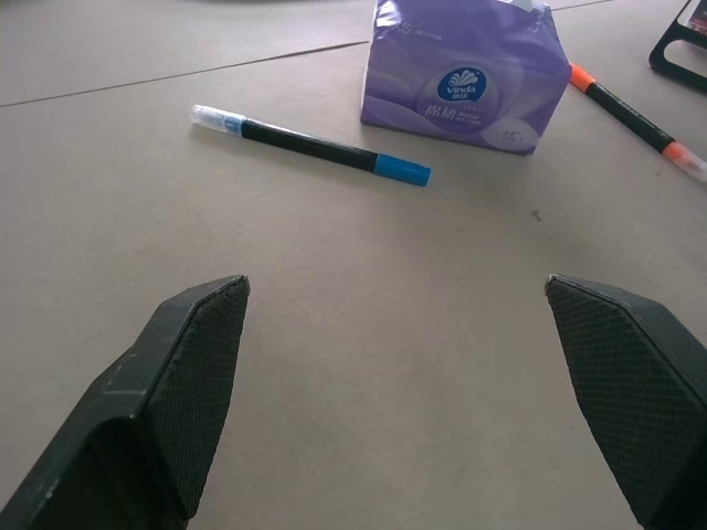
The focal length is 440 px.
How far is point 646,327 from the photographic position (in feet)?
0.228

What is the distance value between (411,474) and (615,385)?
89mm

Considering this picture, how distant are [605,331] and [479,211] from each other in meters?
0.162

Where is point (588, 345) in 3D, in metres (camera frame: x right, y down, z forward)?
(0.045, 0.015, 0.083)

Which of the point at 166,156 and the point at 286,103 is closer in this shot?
the point at 166,156

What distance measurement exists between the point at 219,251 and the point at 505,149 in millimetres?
188

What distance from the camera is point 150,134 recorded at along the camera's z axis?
8.87 inches

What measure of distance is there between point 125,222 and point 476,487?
6.80 inches

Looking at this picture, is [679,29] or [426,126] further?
[679,29]

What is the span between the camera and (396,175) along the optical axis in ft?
0.764

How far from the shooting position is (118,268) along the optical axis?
17.3 centimetres

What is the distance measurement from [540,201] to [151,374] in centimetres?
23.5

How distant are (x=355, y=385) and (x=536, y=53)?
203mm

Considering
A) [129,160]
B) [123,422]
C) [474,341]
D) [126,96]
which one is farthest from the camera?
[126,96]

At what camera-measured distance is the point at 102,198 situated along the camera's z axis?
19.4cm

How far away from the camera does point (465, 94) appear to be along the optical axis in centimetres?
24.8

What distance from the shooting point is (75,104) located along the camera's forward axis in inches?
9.11

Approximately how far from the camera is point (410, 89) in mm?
247

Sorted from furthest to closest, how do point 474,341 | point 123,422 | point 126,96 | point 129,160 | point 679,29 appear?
point 679,29 > point 126,96 > point 129,160 > point 474,341 > point 123,422

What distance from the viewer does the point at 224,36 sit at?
0.992ft

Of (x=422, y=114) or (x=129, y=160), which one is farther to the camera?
(x=422, y=114)

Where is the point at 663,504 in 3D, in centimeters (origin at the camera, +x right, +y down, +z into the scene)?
(4.5, 3.4, 6.2)

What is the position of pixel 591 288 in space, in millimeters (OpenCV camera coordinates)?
(47, 4, 85)
